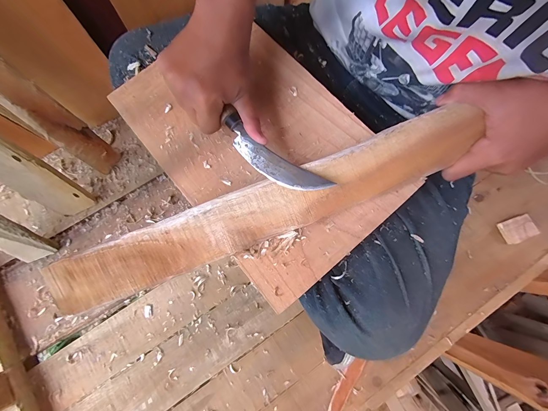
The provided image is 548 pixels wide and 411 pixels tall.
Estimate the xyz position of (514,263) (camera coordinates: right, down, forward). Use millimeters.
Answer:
(449, 107, 522)

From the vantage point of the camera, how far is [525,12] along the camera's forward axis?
0.206m

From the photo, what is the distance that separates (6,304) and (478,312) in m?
0.825

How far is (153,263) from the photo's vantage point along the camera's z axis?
27.6cm

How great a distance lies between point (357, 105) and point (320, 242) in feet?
0.687

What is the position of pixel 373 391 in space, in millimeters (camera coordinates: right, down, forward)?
(164, 307, 463)

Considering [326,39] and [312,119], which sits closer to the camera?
[312,119]

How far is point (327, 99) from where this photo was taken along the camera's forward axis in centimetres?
32.4

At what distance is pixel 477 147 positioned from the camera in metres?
0.275

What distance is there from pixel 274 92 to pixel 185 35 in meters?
0.110

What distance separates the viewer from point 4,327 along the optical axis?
17.91 inches

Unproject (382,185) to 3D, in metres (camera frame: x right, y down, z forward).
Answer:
(0.109, -0.020, 0.281)

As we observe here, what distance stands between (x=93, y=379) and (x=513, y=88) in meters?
0.676

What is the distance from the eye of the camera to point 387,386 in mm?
468

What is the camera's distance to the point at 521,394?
1.139 feet

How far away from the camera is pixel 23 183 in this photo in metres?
0.421

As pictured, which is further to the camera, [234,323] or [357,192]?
[234,323]

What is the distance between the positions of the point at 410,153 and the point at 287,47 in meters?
0.246

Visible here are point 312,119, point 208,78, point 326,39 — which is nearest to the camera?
point 208,78

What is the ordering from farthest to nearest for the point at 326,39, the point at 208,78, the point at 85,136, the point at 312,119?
the point at 85,136 > the point at 326,39 > the point at 312,119 > the point at 208,78

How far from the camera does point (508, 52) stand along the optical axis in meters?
0.236

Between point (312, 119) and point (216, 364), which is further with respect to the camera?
point (216, 364)

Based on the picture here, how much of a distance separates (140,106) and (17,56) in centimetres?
21.7
